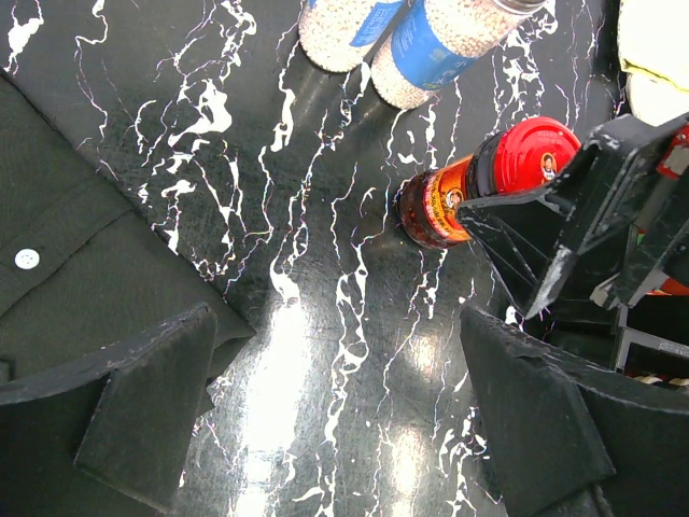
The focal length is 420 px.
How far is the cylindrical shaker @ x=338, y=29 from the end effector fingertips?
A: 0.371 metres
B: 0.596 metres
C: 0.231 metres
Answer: C: 0.231 metres
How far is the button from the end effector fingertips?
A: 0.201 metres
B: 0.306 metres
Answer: A: 0.201 metres
